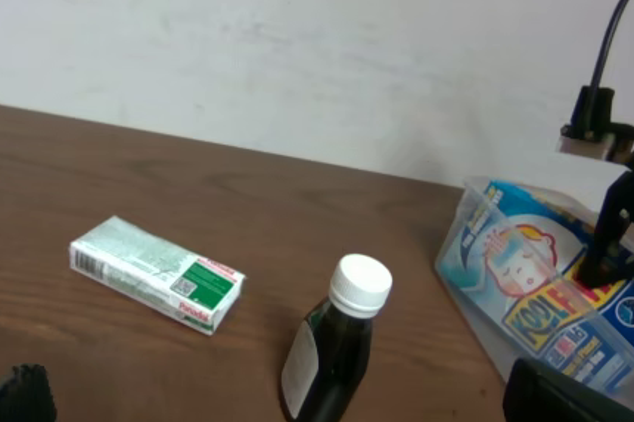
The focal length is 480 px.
- Should the white-and-green box at (183, 284) go left or right if it is to be horizontally centred in this photo?
= right
- In the photo, does the white cap at (360, 284) lie right or left of the white-and-green box at (183, 284)?
= right
- The bottle stays put; if you carried the white-and-green box at (183, 284) there, would you move it right or left across the image?
= right
- Taking the white-and-green box at (183, 284) as the starting point, is the bottle up or down in the frame?
= down
- To land on the bottle, should the white cap at (360, 284) move up or down on screen?
= down
